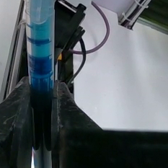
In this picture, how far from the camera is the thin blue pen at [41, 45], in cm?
roughly 10.0 cm
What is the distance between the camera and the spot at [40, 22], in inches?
roughly 3.7 in
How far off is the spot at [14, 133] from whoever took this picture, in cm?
roughly 7.9 cm
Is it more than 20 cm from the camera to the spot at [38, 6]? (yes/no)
no
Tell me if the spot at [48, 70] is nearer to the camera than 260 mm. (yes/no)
yes
